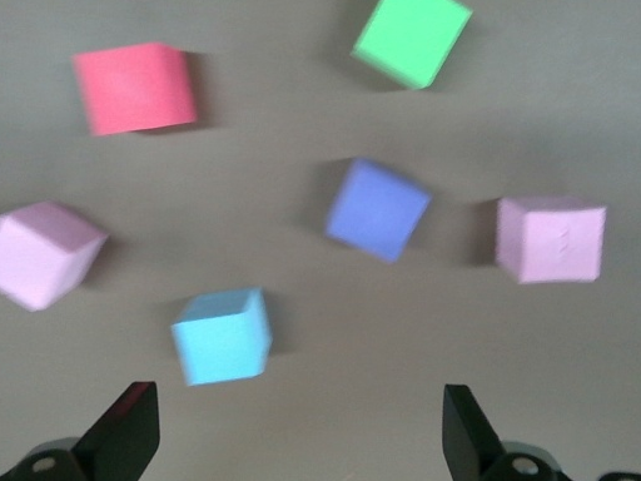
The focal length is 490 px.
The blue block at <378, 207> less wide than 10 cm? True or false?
True.
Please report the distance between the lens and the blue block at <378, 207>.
Approximately 38.4 cm.
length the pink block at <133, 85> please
Approximately 8.3 cm.
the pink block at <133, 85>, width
Approximately 5.9 cm.
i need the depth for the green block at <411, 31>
Approximately 34.6 cm.
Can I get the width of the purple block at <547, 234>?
Approximately 8.5 cm.
